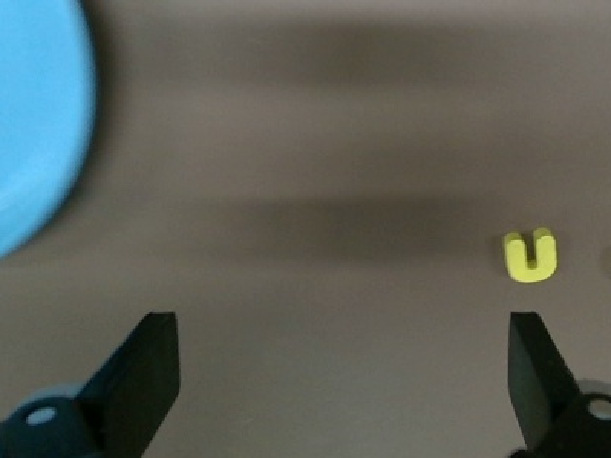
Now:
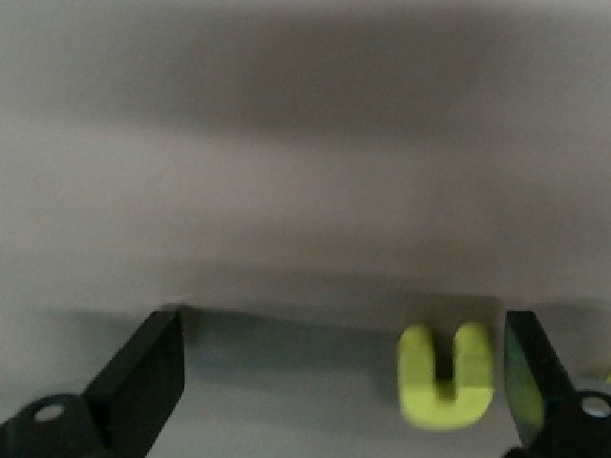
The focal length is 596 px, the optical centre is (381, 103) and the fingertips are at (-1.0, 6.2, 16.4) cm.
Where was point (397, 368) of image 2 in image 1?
[504, 253]
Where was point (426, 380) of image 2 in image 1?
[522, 259]
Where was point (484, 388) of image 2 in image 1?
[552, 258]
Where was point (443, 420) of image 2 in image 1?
[531, 276]
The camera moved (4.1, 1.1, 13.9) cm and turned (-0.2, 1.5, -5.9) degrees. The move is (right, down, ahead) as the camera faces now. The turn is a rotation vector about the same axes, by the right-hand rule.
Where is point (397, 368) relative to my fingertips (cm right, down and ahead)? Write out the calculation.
Same point in image 1: (504, 253)
Lens distortion: small
Corrected for the turn = (504, 253) rotated by (0.2, -1.5, 5.9) degrees = (472, 261)
Parallax in y = 261 - 368 = -107 px
Pixels from centre = 261 - 103 = 158 px
Depth = (focal length × move down - pixels from centre × move ahead) / parallax = (596 × 1.1 - 158 × 13.9) / (-107) = (655.6 - 2196.2) / (-107) = -1540.6 / (-107) = 14.4 cm
Right of the camera = (x - centre x) × depth / focal length = (397 - 381) × 14.4 / 596 = 0.4 cm
Down from the camera = (y - centre y) × depth / focal length = (368 - 103) × 14.4 / 596 = 6.4 cm
From the fingertips = (right, down, depth) - fingertips = (0.4, 6.4, 14.4) - (-1.0, 6.2, 16.4) = (1.4, 0.2, -2.0) cm
Would closing now pinch that exact spot? yes
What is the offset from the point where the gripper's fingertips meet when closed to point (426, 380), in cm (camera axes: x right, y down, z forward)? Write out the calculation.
Same point in image 1: (522, 259)
Lens distortion: small
Corrected for the turn = (522, 259) rotated by (0.2, -1.5, 5.9) degrees = (489, 269)
Parallax in y = 269 - 380 = -111 px
Pixels from centre = 269 - 103 = 166 px
Depth = (focal length × move down - pixels from centre × move ahead) / parallax = (596 × 1.1 - 166 × 13.9) / (-111) = (655.6 - 2307.4) / (-111) = -1651.8 / (-111) = 14.9 cm
Right of the camera = (x - centre x) × depth / focal length = (426 - 381) × 14.9 / 596 = 1.1 cm
Down from the camera = (y - centre y) × depth / focal length = (380 - 103) × 14.9 / 596 = 6.9 cm
From the fingertips = (right, down, depth) - fingertips = (1.1, 6.9, 14.9) - (-1.0, 6.2, 16.4) = (2.1, 0.7, -1.5) cm
Would closing now pinch that exact spot? maybe
